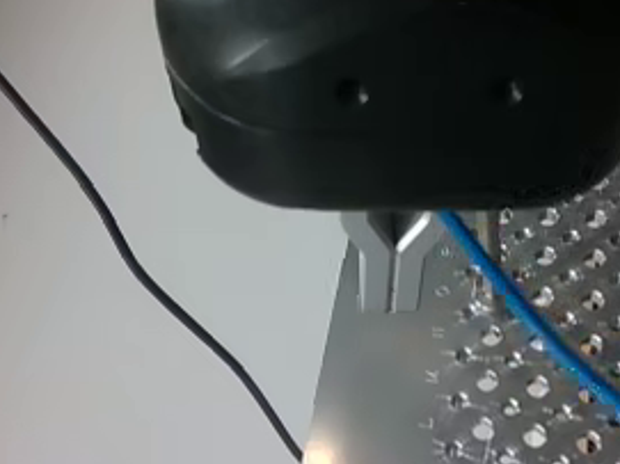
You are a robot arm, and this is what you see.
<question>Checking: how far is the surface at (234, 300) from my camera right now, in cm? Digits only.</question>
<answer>89.3</answer>
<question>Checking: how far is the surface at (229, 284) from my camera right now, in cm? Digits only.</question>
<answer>90.7</answer>
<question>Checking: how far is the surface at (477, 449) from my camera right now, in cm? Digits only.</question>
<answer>27.2</answer>
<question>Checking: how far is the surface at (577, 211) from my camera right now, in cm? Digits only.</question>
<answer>30.9</answer>
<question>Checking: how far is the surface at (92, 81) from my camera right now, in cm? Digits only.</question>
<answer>121.6</answer>
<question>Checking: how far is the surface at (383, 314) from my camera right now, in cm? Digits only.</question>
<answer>31.1</answer>
